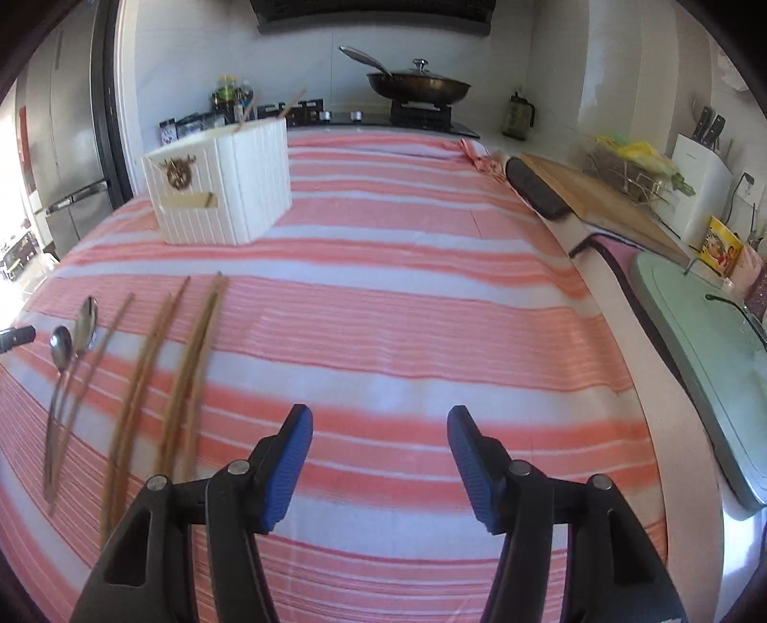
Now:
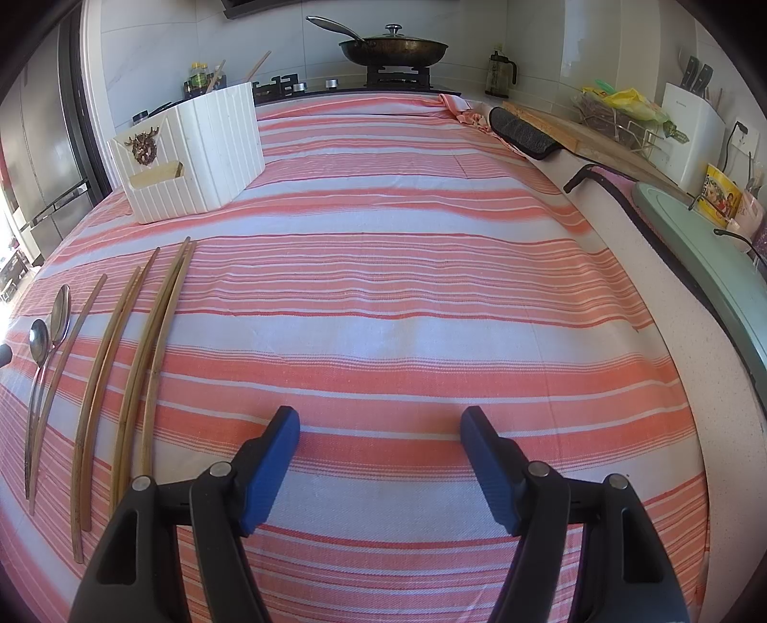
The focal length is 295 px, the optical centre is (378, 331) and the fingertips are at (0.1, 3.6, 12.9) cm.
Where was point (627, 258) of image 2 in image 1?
[617, 326]
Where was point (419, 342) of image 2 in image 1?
[430, 402]
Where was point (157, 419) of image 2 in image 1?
[198, 448]
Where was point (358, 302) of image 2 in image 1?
[380, 361]
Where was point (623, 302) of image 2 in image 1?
[608, 367]
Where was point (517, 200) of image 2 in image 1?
[525, 264]
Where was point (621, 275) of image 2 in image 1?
[610, 340]
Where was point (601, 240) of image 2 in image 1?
[597, 305]
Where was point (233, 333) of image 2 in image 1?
[269, 378]
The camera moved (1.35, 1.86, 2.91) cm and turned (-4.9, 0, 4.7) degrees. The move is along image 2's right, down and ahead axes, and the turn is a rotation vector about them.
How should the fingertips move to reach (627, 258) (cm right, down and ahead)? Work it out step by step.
Same point in image 1: (617, 326)
Lens distortion: too large to triangulate
Estimated depth ≈ 15.5 cm
Right of the camera ≈ 18.5 cm
Down from the camera ≈ -5.4 cm
From the fingertips = (right, down, depth) − fingertips = (18.5, -5.4, 15.5) − (0.1, 3.6, 12.9) = (18.4, -9.0, 2.6) cm
Is that point where the fingertips would close? no
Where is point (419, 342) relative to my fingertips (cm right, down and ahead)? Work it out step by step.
Same point in image 1: (430, 402)
Lens distortion: too large to triangulate
Estimated depth ≈ 14.3 cm
Right of the camera = (x − centre x) × depth ÷ focal length = (419 − 378) × 14.3 ÷ 295 = 2.0 cm
Down from the camera = (y − centre y) × depth ÷ focal length = (342 − 331) × 14.3 ÷ 295 = 0.5 cm
From the fingertips = (right, down, depth) − fingertips = (2.0, 0.5, 14.3) − (0.1, 3.6, 12.9) = (1.9, -3.1, 1.4) cm
Is that point where the fingertips would close? no
